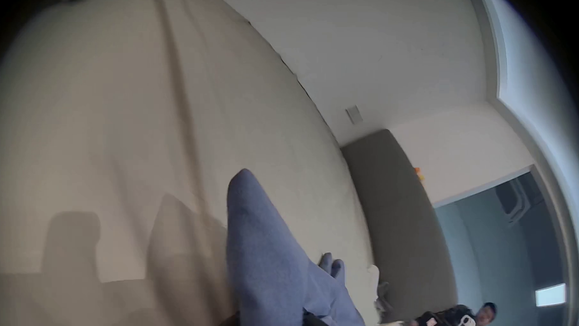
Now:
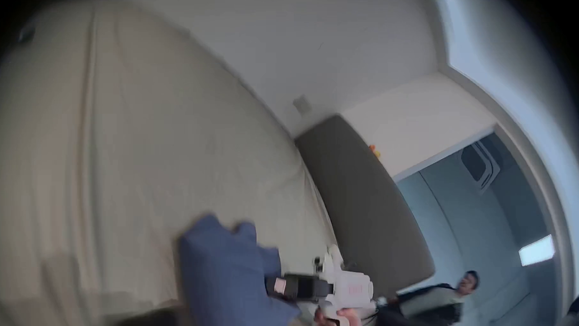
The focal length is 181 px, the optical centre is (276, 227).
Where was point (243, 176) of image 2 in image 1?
[314, 197]
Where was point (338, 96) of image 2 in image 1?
[388, 112]
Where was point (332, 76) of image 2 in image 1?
[385, 91]
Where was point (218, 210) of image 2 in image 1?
[302, 230]
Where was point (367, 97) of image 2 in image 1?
[416, 116]
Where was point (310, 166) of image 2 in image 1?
[356, 180]
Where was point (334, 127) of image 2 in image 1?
[381, 142]
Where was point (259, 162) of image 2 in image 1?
[323, 180]
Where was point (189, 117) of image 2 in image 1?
[274, 135]
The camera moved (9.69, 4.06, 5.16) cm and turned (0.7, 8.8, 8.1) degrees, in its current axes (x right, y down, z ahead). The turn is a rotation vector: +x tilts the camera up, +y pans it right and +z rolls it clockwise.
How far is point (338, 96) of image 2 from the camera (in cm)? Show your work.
Match in image 1: (388, 112)
Lens distortion: too large to triangulate
Depth: about 123.7 cm
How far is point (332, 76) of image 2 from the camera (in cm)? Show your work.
Match in image 1: (385, 91)
Lens distortion: too large to triangulate
Depth: about 106.1 cm
